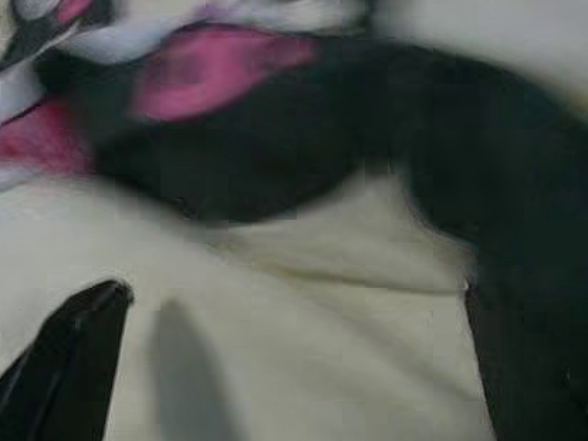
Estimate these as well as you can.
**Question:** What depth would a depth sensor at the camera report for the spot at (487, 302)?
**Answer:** 99mm

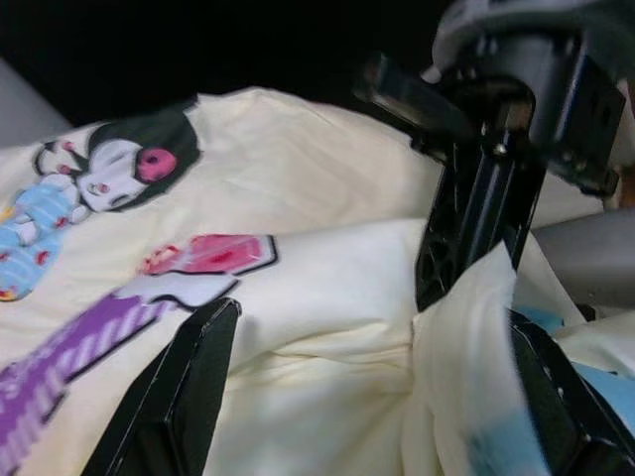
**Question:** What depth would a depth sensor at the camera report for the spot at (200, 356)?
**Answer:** 87mm

